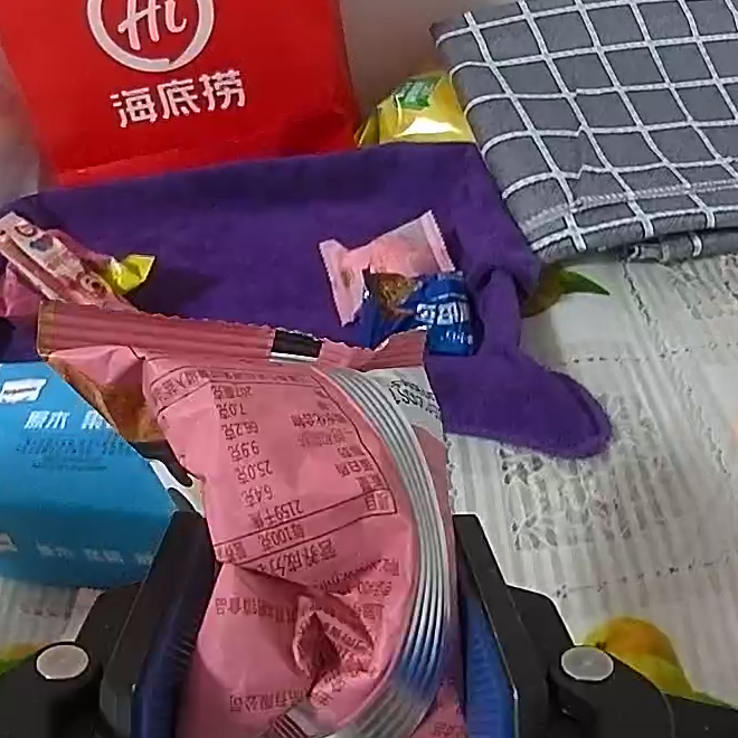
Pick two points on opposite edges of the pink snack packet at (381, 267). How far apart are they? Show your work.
Actual size ≈ 6.9 cm
Edge pixels: (330, 283), (445, 248)
Size in the image = √((445 − 330)² + (283 − 248)²) = 120 px
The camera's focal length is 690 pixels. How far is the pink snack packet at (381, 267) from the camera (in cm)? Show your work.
Depth = focal length × actual size / size in the image = 690 × 6.9 / 120 = 39.7 cm
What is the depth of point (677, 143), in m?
0.398
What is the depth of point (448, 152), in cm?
43.1
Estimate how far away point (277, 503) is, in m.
0.088
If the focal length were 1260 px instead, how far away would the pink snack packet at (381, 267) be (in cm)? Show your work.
Depth = focal length × actual size / size in the image = 1260 × 6.9 / 120 = 72.5 cm
